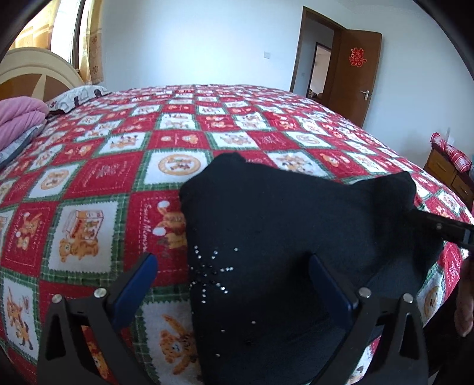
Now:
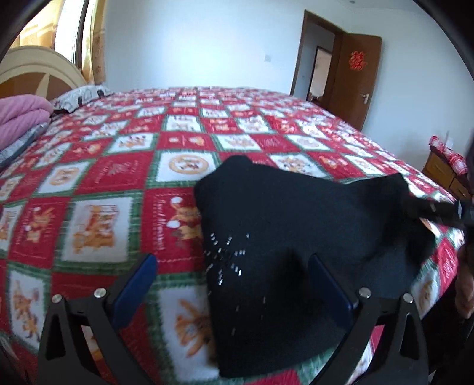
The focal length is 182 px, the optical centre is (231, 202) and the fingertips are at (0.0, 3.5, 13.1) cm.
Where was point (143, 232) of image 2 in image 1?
[127, 239]
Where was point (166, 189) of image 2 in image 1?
[153, 192]
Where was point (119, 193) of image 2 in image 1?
[106, 198]
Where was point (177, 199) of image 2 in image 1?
[164, 203]
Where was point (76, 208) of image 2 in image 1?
[63, 214]
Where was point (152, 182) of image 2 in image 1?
[139, 185]
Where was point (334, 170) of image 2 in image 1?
[335, 168]
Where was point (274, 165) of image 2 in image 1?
[271, 163]
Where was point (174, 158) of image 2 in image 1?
[164, 158]
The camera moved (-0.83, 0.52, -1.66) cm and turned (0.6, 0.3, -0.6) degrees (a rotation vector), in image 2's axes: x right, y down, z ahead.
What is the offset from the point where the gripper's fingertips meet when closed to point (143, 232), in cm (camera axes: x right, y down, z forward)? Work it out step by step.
Match in image 1: (127, 239)
Lens distortion: too large to triangulate
Estimated depth ≈ 14.3 cm
Right of the camera ≈ -7.7 cm
Down from the camera ≈ 2.6 cm
From the fingertips = (right, down, depth) - fingertips = (-7.7, 2.6, 14.3) - (0.0, 3.5, 13.1) = (-7.7, -0.9, 1.2) cm
If I closed now, would that point be between the fingertips? no
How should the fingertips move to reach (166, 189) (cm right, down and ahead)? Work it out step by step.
Match in image 1: (153, 192)
Lens distortion: too large to triangulate
Estimated depth ≈ 18.6 cm
Right of the camera ≈ -7.0 cm
Down from the camera ≈ -1.4 cm
From the fingertips = (right, down, depth) - fingertips = (-7.0, -1.4, 18.6) - (0.0, 3.5, 13.1) = (-7.0, -4.9, 5.5) cm
If I closed now, would that point be between the fingertips? no
